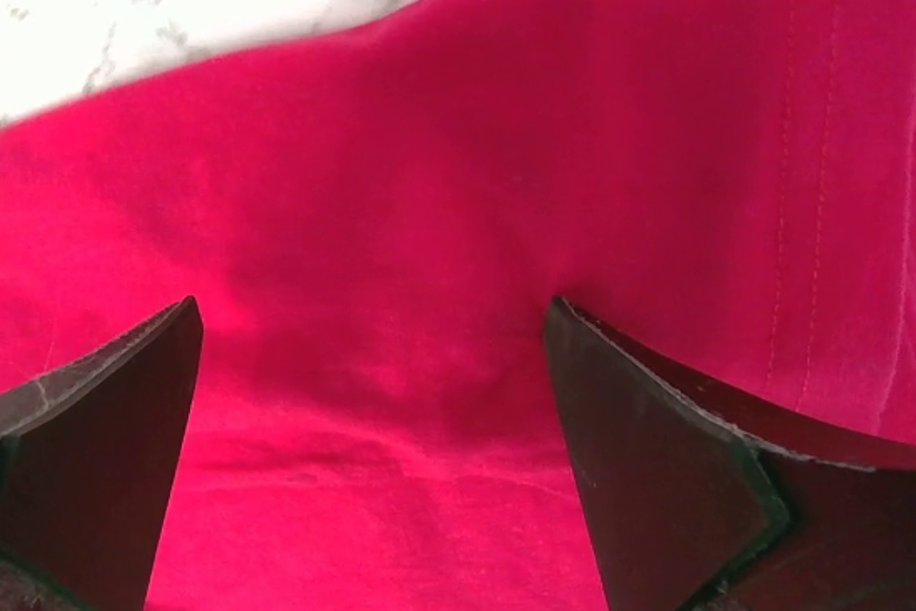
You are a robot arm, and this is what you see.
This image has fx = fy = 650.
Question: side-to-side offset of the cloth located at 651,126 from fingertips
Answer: right 57 mm

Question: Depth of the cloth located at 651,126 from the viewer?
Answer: about 131 mm

